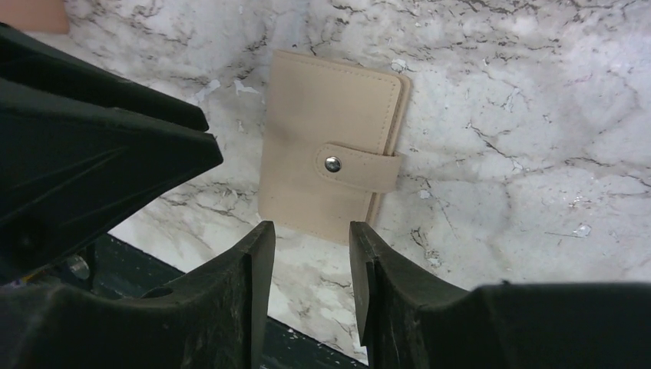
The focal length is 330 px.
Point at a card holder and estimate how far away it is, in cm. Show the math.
Position in the image: (335, 101)
Opposite edges: (318, 236), (343, 63)
Apparent span = sqrt((343 - 318)^2 + (236 - 63)^2) = 175 px
True span: about 10.9 cm
Distance from the camera = focal length * true span / apparent span = 330 * 10.9 / 175 = 20.6 cm
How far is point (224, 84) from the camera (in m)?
0.21
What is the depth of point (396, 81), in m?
0.18
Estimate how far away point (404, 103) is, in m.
0.18
